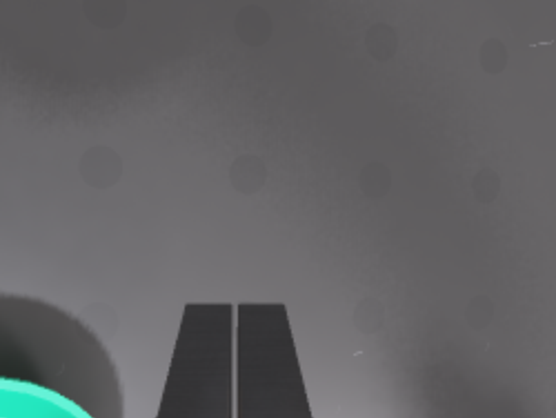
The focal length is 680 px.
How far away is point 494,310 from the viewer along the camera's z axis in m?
0.320

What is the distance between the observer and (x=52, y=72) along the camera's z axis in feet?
0.781

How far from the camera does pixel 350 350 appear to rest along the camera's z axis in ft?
0.951

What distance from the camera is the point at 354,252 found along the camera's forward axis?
0.289 meters

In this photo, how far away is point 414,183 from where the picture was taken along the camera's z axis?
0.986 feet

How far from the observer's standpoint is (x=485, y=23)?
1.027 feet

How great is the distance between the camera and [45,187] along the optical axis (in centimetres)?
23.8

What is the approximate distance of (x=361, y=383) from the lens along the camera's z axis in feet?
0.960
